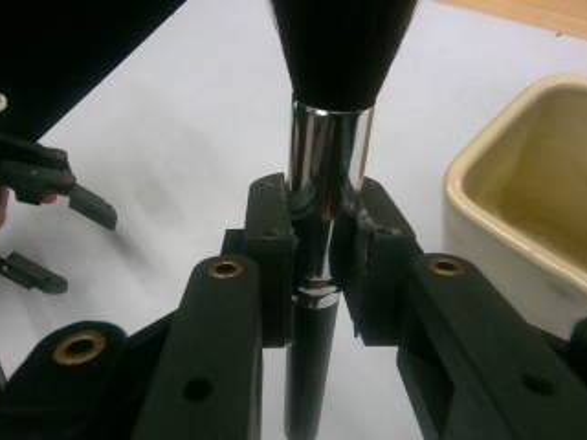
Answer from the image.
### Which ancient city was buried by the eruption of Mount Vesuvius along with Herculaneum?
Pompeii was buried along with Herculaneum in AD 79.

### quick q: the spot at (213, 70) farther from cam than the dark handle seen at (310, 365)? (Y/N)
Y

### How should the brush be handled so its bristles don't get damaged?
Hold it by the handle or the metal collar and avoid pressing on the bristles.

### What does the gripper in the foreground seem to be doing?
It seems to be holding a brush upright between its fingers, perhaps to move it somewhere.

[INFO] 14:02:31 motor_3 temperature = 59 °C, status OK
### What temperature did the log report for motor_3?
59 °C

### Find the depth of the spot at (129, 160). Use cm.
40.1 cm

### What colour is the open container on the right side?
It is a cream or pale yellow colour.

